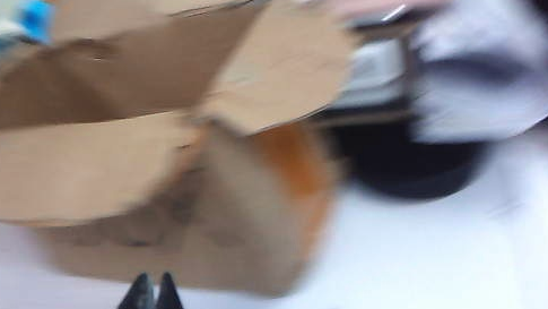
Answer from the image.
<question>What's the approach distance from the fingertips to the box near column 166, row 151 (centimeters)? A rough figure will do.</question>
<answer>11 cm from the fingertips.</answer>
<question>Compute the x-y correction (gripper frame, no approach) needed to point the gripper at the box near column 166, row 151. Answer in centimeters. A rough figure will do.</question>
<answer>Move 1 cm to the left and 6 cm down.</answer>
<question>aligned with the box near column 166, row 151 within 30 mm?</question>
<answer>No</answer>
